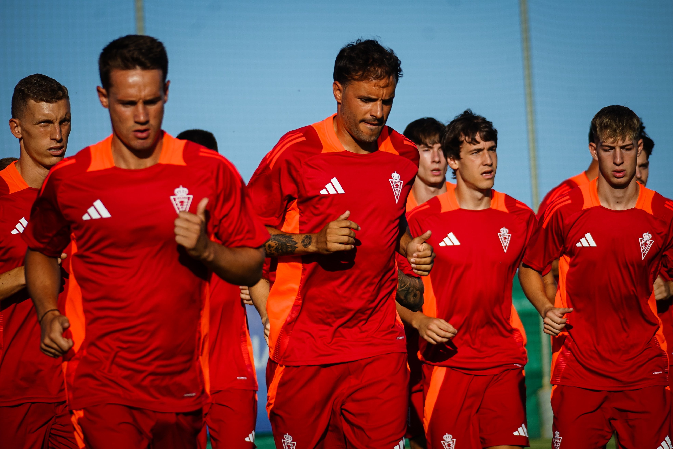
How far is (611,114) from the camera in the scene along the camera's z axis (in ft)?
34.9

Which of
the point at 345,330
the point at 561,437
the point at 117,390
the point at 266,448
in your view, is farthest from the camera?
the point at 266,448

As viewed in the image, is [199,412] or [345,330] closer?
[199,412]

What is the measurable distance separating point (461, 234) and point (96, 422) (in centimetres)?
477

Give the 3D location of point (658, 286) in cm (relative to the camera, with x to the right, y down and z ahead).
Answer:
(254, 49, 1116)

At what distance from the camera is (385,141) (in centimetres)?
939

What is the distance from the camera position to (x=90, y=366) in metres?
6.71

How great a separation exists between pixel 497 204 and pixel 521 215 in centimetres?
21

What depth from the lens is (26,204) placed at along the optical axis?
979cm

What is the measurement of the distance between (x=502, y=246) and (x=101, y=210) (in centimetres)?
474

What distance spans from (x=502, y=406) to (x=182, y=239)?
489cm

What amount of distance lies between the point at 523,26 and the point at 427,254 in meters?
10.3

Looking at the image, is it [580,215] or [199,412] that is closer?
[199,412]

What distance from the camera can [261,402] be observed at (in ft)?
54.9

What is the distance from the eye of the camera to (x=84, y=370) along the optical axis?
6.71m

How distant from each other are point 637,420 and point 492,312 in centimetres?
129

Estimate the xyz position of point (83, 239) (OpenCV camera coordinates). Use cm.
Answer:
(-119, 7, 664)

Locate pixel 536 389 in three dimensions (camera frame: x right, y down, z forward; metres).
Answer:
(2.47, 2.03, 17.41)

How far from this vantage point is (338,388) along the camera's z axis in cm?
866

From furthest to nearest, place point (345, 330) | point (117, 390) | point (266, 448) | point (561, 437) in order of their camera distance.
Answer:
point (266, 448), point (561, 437), point (345, 330), point (117, 390)

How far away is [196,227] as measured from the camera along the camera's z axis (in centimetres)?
592

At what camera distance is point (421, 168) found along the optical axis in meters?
13.5

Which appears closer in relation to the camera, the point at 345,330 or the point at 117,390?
the point at 117,390
